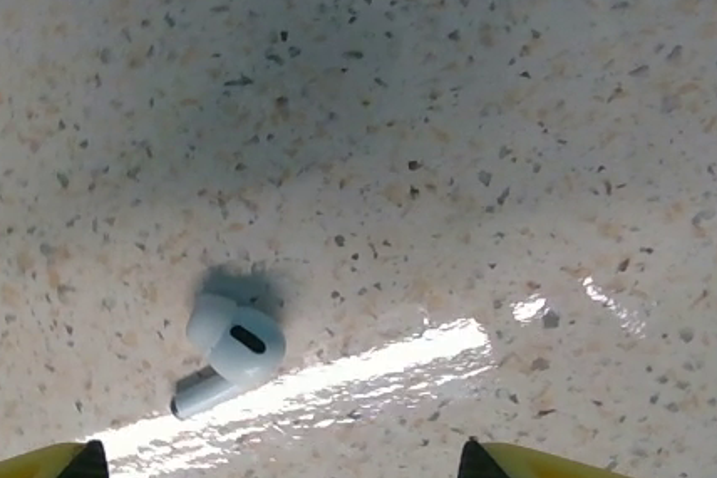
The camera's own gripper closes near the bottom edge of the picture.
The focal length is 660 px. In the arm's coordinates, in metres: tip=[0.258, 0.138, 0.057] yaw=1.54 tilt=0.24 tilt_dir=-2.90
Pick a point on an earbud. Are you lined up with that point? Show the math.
Earbud: at (230, 346)
Where the gripper would land: (295, 342)
Error right in the picture ≈ -0.013 m
Error up in the picture ≈ 0.002 m
Picture right, in the arm's axes = (cos(yaw), sin(yaw)) = (cos(1.54), sin(1.54)) = (0.031, 1.000)
Picture up, in the arm's axes = (-sin(yaw), cos(yaw)) = (-1.000, 0.031)
Move = error right × picture right + error up × picture up = -0.013 × (0.031, 1.000) + 0.002 × (-1.000, 0.031) = (-0.002, -0.013) m
Target = tip + move = (0.258, 0.138) + (-0.002, -0.013) = (0.256, 0.125) m
Length of the move = √((-0.002)² + (-0.013)²) = 0.013 m
Lined up (within 0.02 m)? 0.013 < 0.02, so yes
